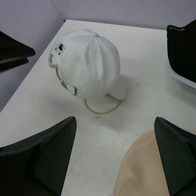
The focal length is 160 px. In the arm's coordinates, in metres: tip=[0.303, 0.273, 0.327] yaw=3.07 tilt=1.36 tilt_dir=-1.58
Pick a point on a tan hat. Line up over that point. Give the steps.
Tan hat: pixel (140, 171)
Going straight down, the gripper lands at: (146, 159)
Gap right in the image ≈ 0.012 m, after correcting for the viewing angle (in raw pixels, the point is left of the landing spot)
Gap up in the image ≈ -0.042 m
Image right, in the arm's axes = (cos(yaw), sin(yaw)) = (cos(3.07), sin(3.07)) = (-0.997, 0.072)
Image up, in the arm's axes = (-sin(yaw), cos(yaw)) = (-0.072, -0.997)
Move = gap right × image right + gap up × image up = 0.012 × (-0.997, 0.072) + (-0.042) × (-0.072, -0.997) = (-0.009, 0.043) m
Goal = tip + move = (0.303, 0.273) + (-0.009, 0.043) = (0.294, 0.316) m
Length of the move = √((-0.009)² + 0.043²) = 0.044 m
Lined up to begin with (within 0.02 m)? 0.044 ≥ 0.02, so no
